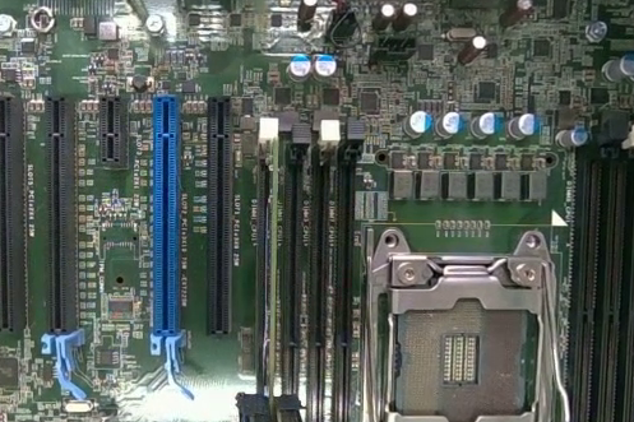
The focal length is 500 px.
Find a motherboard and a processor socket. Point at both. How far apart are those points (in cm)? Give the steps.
Motherboard: pixel (177, 208), depth ≈ 19.4 cm
Processor socket: pixel (463, 388), depth ≈ 19.8 cm
Gap across the image ≈ 13.3 cm
Depth gap = 19.8 - 19.4 = 0.4 cm
Straight-line distance = √(gap across the image² + depth gap²) = √(13.3² + 0.4²) = 13.3 cm
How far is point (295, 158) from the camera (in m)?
0.189
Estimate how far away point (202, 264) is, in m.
0.198
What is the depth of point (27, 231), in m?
0.197
